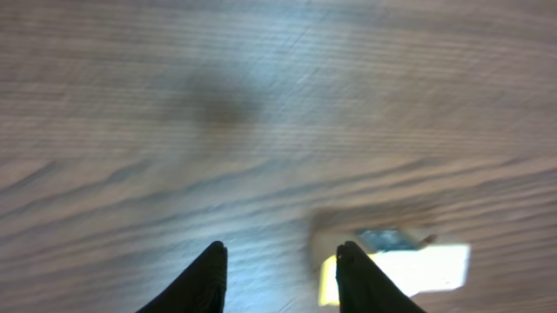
| proximity winner pixel (512, 190) vs pixel (266, 181) | pixel (266, 181) |
| distance from pixel (331, 232) to pixel (495, 166) | 0.127 m |
| distance pixel (512, 190) to pixel (375, 244) | 0.119 m |
| depth at pixel (331, 232) | 0.187 m |
| Euclidean distance pixel (40, 256) to pixel (266, 181) | 0.137 m |
| pixel (375, 244) z distance from camera | 0.173 m |
| depth order pixel (495, 166) vs pixel (40, 256) - farther | pixel (495, 166) |
